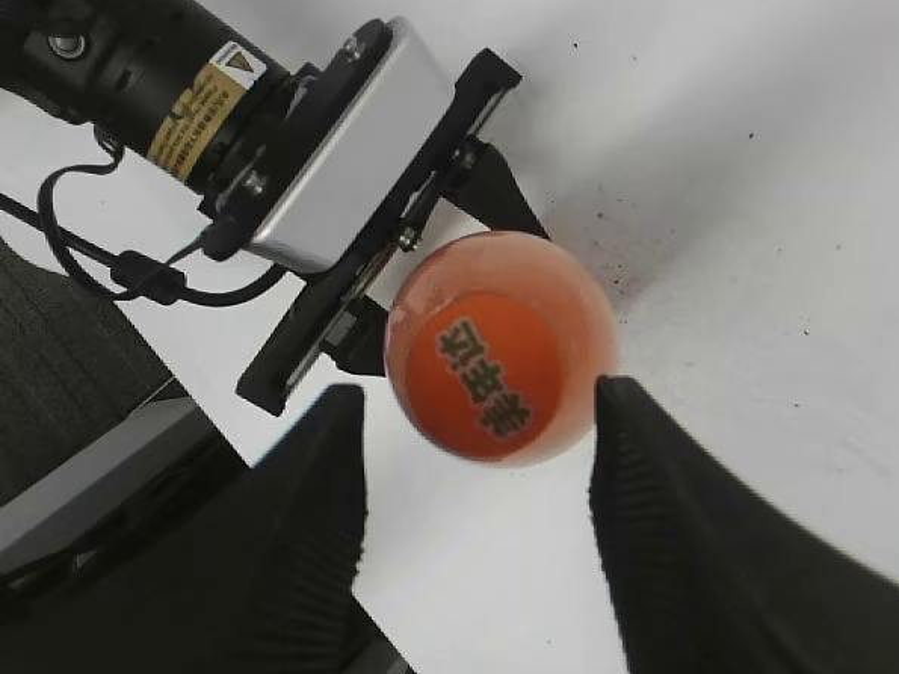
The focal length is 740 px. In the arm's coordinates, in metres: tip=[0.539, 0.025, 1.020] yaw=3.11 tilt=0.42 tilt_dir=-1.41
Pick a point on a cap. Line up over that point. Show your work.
Cap: at (487, 377)
Where the gripper would land: (483, 425)
Offset right in the picture ≈ 0.001 m
Offset up in the picture ≈ 0.008 m
Picture right, in the arm's axes = (cos(yaw), sin(yaw)) = (cos(3.11), sin(3.11)) = (-1.000, 0.032)
Picture up, in the arm's axes = (-sin(yaw), cos(yaw)) = (-0.032, -1.000)
Move = offset right × picture right + offset up × picture up = 0.001 × (-1.000, 0.032) + 0.008 × (-0.032, -1.000) = (-0.001, -0.008) m
Target = tip + move = (0.539, 0.025) + (-0.001, -0.008) = (0.538, 0.017) m
Length of the move = √((-0.001)² + (-0.008)²) = 0.008 m
Lined up before the move (within 0.02 m)? 0.008 < 0.02, so yes
